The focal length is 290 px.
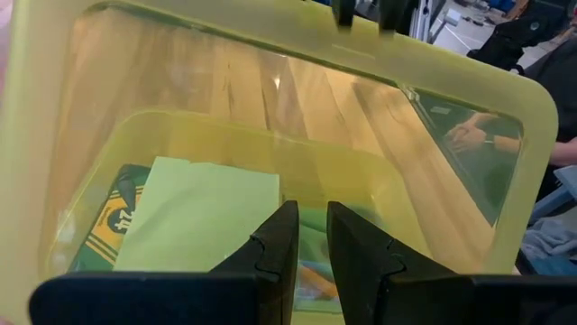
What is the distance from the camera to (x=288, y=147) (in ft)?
0.934

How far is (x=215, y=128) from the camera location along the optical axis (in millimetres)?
276

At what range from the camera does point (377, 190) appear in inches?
10.94

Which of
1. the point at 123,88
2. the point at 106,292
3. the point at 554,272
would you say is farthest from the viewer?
the point at 554,272

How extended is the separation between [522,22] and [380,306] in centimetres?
62.4

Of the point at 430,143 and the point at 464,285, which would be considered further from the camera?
the point at 430,143

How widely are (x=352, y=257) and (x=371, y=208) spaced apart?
0.191 meters

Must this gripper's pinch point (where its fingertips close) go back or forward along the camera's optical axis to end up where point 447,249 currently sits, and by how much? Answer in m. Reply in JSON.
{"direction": "forward", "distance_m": 0.144}

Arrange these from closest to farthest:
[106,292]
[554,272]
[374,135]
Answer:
[106,292], [374,135], [554,272]

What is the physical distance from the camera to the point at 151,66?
306 millimetres

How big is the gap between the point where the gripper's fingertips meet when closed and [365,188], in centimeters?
17.9

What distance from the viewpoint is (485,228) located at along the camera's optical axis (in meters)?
0.287

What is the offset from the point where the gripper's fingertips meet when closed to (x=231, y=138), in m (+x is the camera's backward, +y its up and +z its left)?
(-0.165, 0.044, 0.066)

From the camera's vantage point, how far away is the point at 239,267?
0.061 m

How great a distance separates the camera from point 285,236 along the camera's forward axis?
0.248 ft

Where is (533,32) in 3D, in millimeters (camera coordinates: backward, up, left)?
(-484, 222, -406)

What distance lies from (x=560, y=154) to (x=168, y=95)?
3.792ft

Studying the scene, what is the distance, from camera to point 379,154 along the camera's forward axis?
31.8 cm

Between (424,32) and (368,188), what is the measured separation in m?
0.289

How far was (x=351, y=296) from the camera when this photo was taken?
7.9 centimetres

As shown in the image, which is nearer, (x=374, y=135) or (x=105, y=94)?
(x=105, y=94)

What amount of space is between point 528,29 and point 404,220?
465mm

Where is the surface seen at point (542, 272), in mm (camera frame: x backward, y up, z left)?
(-560, -207, -488)

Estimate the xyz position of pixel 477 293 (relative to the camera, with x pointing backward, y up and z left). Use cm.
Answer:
(-3.6, -1.6, -2.3)

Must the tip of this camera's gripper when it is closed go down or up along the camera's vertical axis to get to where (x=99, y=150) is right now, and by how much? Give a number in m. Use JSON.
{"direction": "up", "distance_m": 0.031}

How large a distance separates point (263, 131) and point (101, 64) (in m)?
0.173

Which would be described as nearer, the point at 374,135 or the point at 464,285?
the point at 464,285
